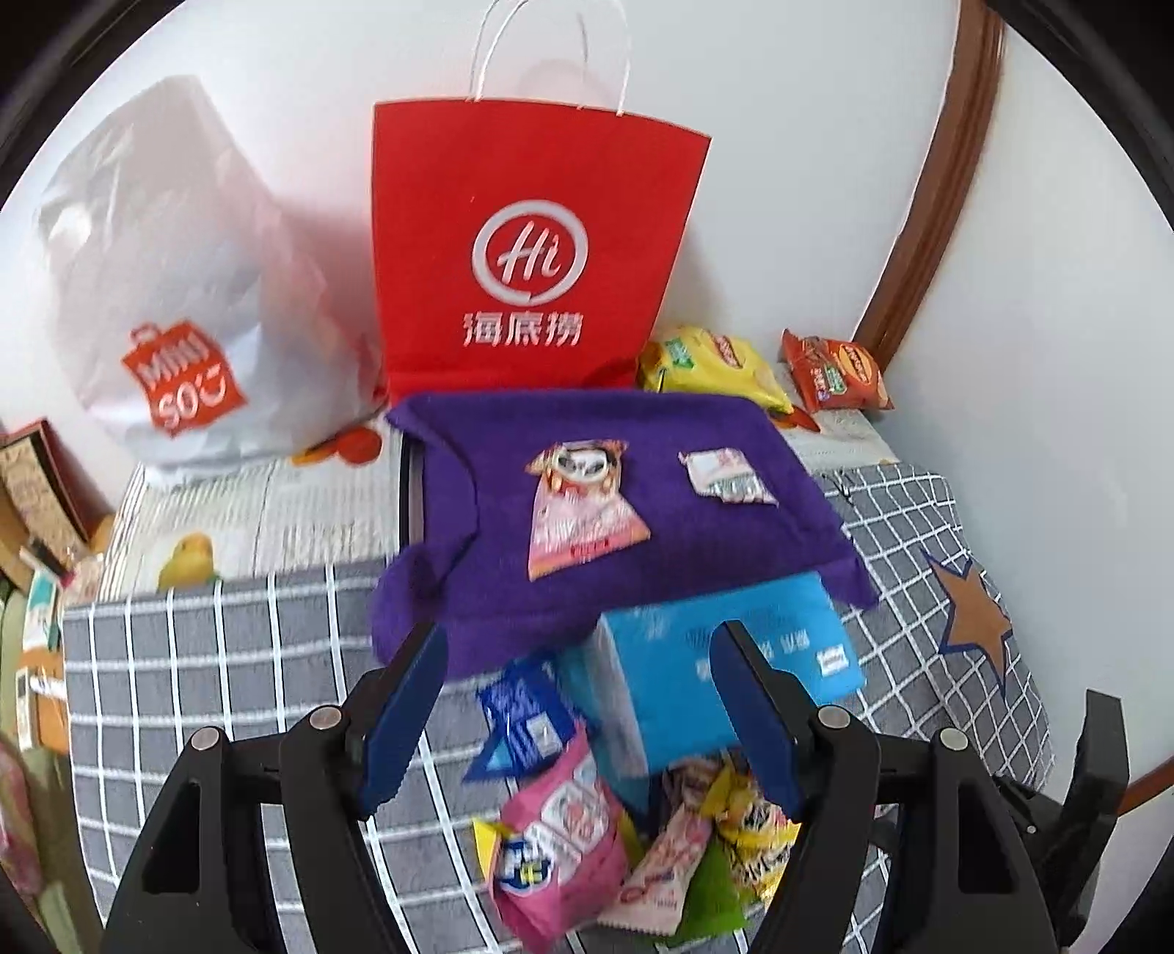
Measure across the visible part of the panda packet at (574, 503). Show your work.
Physical span: about 8.5 cm
Edges: (557, 444), (591, 560)
Apparent span = sqrt((591 - 557)^2 + (560 - 444)^2) = 121 px
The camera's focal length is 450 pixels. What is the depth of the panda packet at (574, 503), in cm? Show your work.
Depth = focal length * physical span / apparent span = 450 * 8.5 / 121 = 31.6 cm
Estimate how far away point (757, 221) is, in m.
0.43
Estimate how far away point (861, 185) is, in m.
0.40
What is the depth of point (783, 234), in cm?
45.0
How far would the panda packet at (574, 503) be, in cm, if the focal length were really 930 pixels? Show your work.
Depth = focal length * physical span / apparent span = 930 * 8.5 / 121 = 65.3 cm
